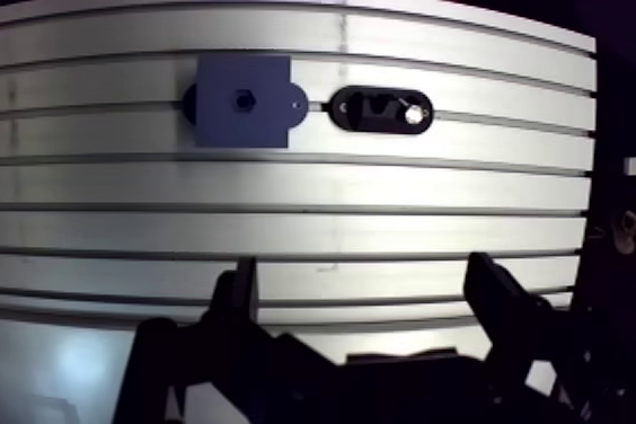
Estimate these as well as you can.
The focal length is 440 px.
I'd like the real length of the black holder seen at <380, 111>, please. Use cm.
11.0 cm
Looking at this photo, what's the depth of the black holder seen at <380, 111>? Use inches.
14.8 in
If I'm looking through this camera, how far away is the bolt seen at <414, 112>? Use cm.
36.0 cm
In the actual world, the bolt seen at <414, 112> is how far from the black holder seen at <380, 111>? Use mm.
31 mm
